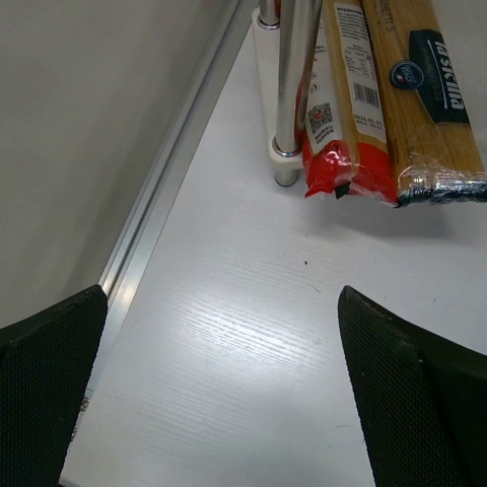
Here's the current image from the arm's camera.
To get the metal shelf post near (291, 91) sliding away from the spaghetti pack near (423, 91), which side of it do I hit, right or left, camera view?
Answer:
right
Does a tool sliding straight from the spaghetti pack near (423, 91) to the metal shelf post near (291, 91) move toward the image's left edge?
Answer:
yes
